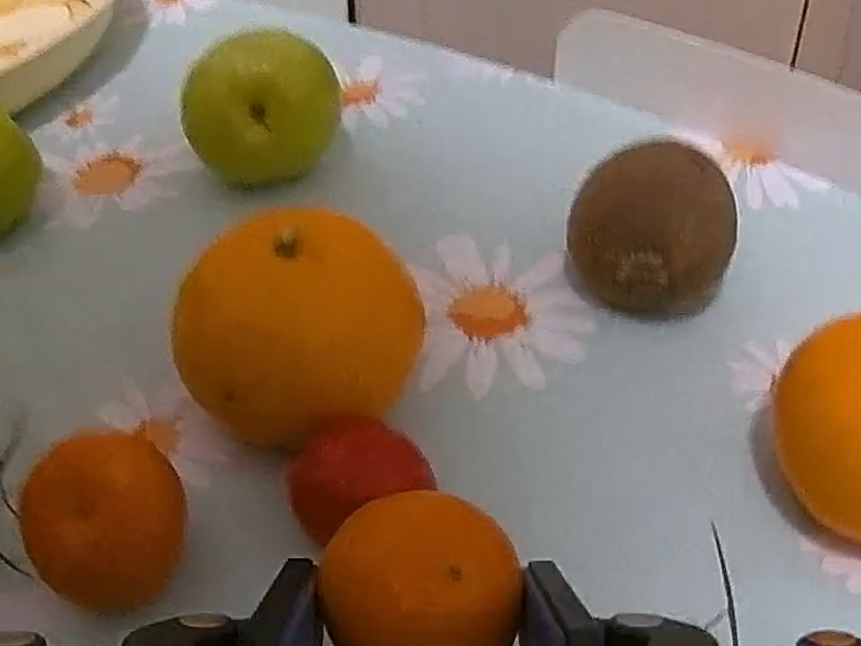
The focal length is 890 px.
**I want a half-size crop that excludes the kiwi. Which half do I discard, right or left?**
Right.

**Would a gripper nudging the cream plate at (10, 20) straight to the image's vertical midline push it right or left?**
Right.

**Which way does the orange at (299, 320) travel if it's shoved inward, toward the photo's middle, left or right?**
Right.

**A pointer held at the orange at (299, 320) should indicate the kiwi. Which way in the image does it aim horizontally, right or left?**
Right.

